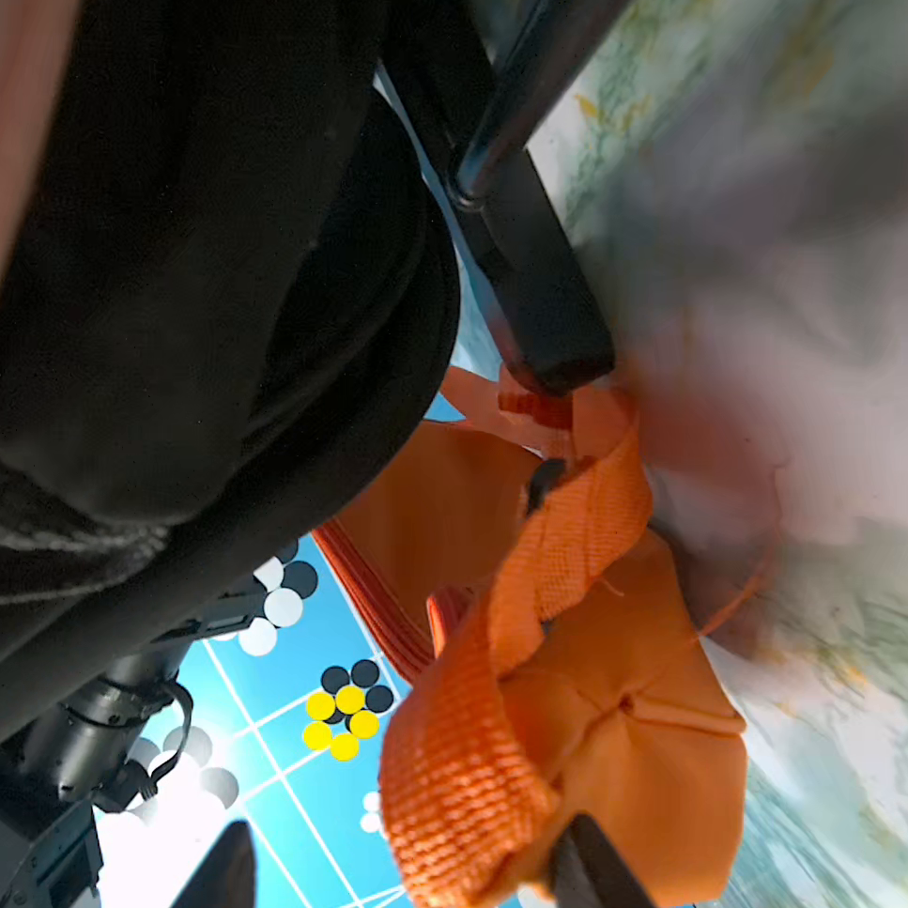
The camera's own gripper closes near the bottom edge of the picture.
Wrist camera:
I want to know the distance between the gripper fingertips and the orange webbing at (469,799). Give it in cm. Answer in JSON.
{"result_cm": 1.4}
